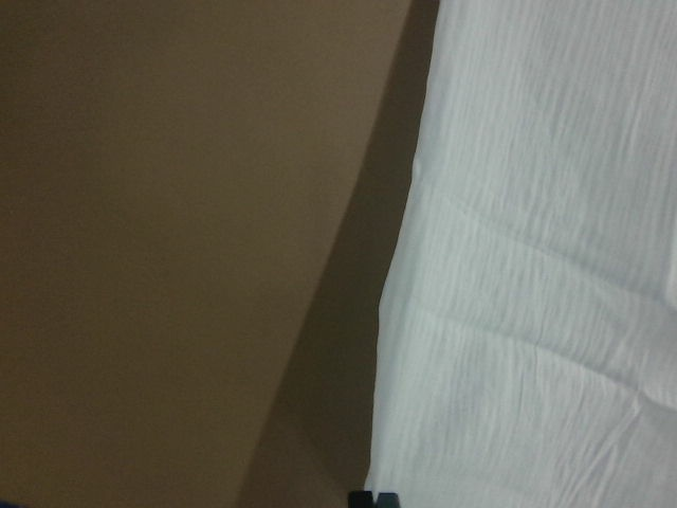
The photo places the surface at (451, 265) at a depth of 21.3 cm.
The photo places the surface at (174, 438) at a depth of 18.6 cm.
The photo places the surface at (427, 458) at a depth of 20.7 cm.
The photo places the surface at (48, 31) at a depth of 18.6 cm.
The photo places the surface at (13, 127) at a depth of 18.2 cm.
The photo places the surface at (602, 394) at a depth of 22.8 cm.
From the viewpoint of this photo, the surface at (522, 365) is 21.9 cm away.
